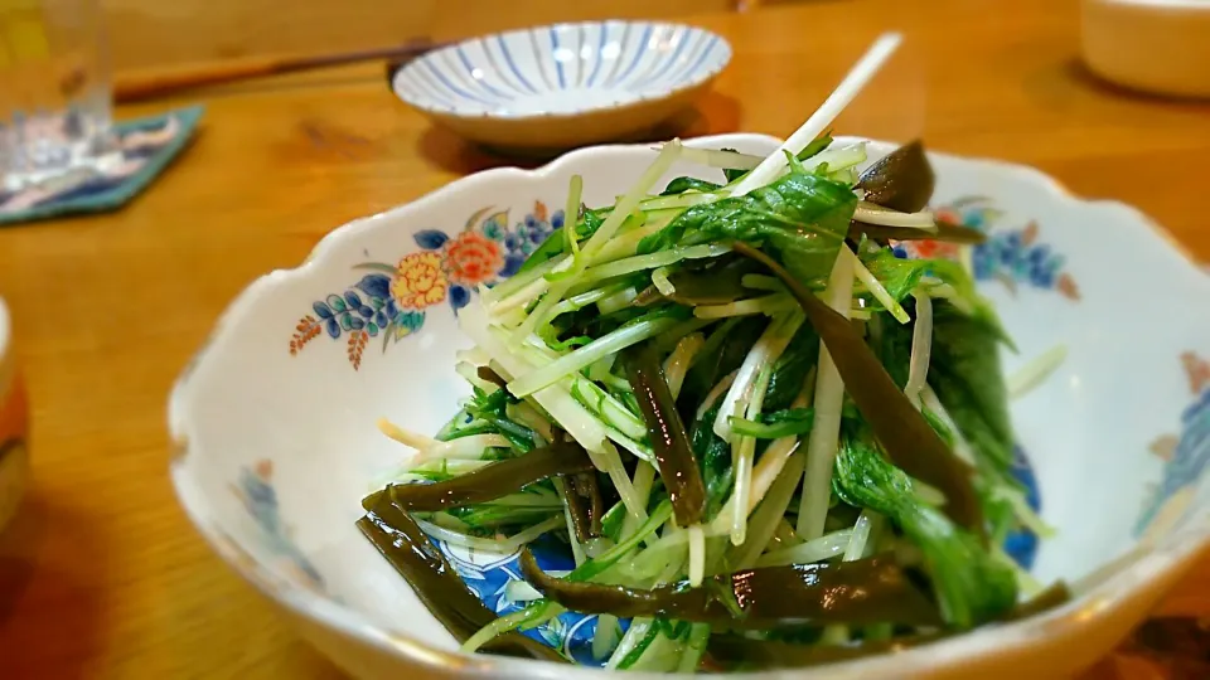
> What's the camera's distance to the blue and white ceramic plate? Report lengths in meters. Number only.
0.375
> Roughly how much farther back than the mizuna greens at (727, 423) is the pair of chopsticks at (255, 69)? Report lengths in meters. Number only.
0.233
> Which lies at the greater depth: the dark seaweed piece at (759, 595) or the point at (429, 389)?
point at (429, 389)
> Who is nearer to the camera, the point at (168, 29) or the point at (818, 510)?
point at (818, 510)
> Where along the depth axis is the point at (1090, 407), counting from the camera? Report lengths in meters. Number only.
0.214
